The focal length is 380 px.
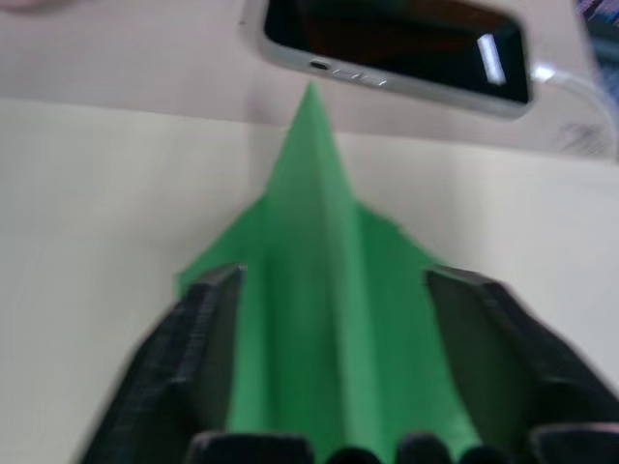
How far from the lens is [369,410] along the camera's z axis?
5.03 inches

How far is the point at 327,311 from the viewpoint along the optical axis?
129 mm

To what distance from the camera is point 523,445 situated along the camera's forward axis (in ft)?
0.225

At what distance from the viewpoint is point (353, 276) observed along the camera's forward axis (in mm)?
131

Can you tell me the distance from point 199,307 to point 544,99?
0.799 feet

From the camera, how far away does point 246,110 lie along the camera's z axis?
0.180 meters

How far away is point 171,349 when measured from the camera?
0.208 feet

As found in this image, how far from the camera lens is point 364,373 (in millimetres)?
125

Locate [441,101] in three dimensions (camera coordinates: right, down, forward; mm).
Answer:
(71, -70, 204)

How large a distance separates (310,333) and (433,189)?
9.8 cm

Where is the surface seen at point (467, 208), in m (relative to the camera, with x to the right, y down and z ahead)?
(0.079, -0.010, 0.189)

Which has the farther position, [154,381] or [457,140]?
[457,140]

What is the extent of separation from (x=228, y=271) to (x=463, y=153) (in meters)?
0.154

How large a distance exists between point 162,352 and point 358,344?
7.6 centimetres

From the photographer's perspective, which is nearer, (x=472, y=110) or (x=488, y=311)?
(x=488, y=311)

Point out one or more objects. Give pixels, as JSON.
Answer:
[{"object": "black smartphone", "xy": [397, 43]}]

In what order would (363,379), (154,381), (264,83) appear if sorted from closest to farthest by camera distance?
(154,381), (363,379), (264,83)

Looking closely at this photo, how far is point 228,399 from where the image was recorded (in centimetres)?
8.3
